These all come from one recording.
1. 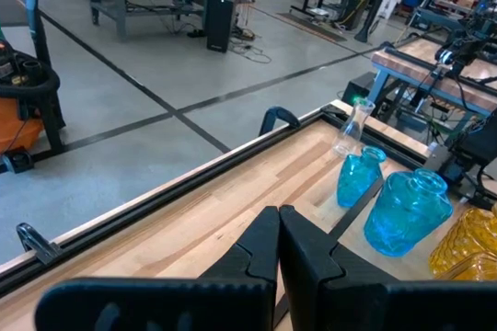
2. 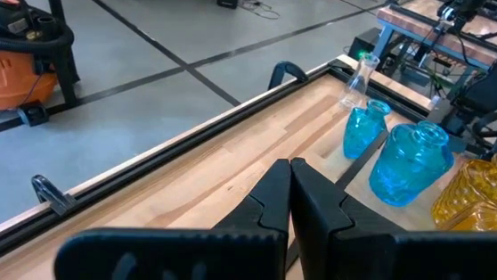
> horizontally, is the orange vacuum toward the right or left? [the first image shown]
Left
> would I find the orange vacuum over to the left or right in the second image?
Left
